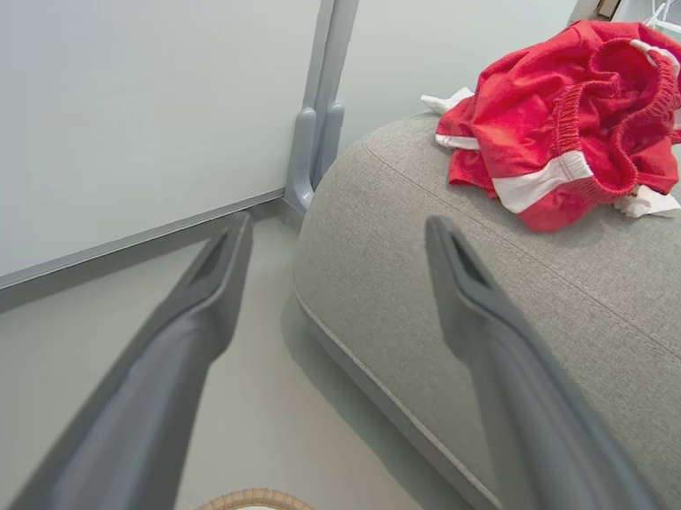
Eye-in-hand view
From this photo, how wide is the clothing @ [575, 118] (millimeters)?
175 mm
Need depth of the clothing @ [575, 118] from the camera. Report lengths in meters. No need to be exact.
0.32 m
